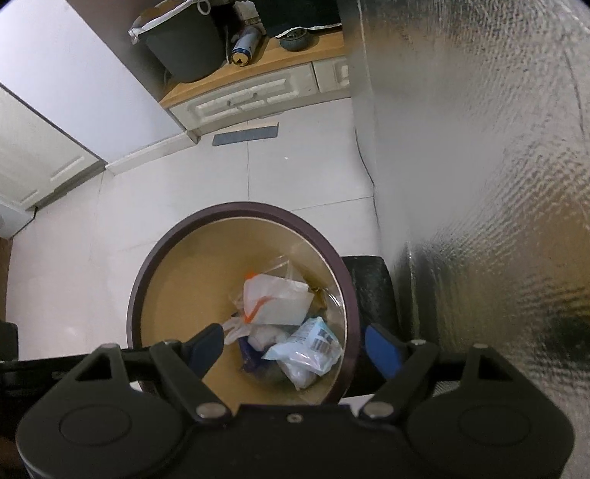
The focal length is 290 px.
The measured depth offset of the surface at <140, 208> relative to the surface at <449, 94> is 850 millimeters.
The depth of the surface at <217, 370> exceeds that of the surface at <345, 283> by 130 millimeters.
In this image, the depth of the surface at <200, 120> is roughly 918 millimeters.
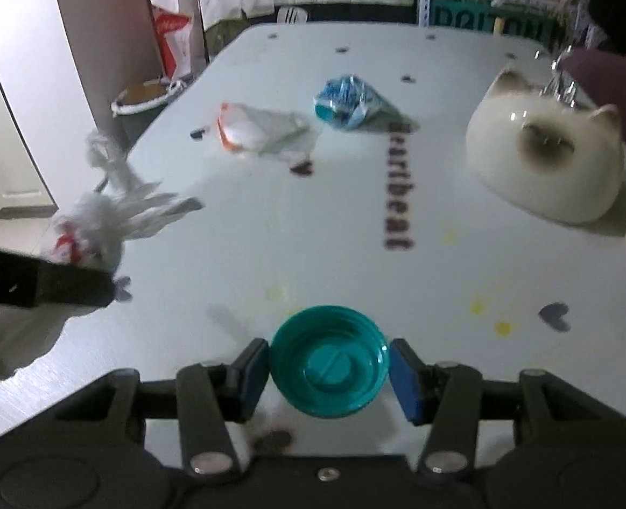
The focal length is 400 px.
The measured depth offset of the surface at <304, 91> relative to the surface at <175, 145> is 72 millimeters.
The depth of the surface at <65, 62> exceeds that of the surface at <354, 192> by 583 millimeters.
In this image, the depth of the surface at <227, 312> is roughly 300 millimeters.
